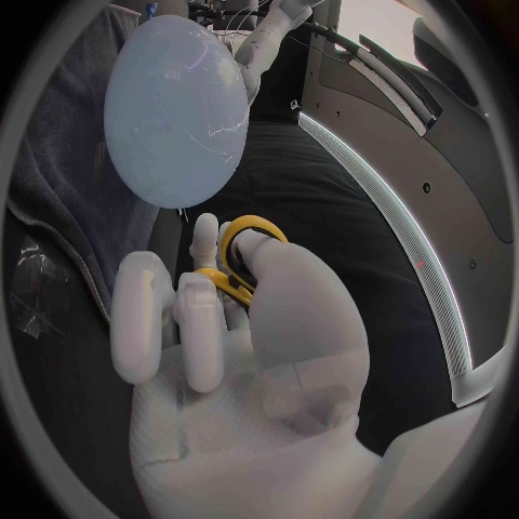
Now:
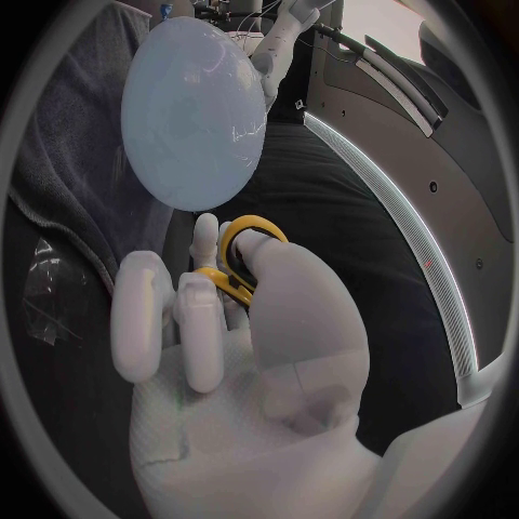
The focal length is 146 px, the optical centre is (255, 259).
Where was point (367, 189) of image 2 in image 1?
[360, 190]
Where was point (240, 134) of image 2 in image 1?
[217, 130]
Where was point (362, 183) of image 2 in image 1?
[356, 183]
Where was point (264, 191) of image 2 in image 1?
[256, 191]
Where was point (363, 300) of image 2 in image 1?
[356, 299]
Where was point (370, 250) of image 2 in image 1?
[363, 250]
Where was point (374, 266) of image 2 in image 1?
[367, 266]
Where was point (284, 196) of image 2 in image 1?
[277, 195]
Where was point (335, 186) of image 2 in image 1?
[329, 186]
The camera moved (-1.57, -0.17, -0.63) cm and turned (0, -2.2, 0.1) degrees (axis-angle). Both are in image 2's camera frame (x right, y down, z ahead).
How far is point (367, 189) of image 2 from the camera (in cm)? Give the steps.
In image 1: (360, 190)
Lens distortion: too large to triangulate
Depth by eye ≈ 127.5 cm
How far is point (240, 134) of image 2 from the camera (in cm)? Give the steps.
In image 1: (217, 130)
Lens distortion: too large to triangulate
Depth by eye ≈ 11.7 cm
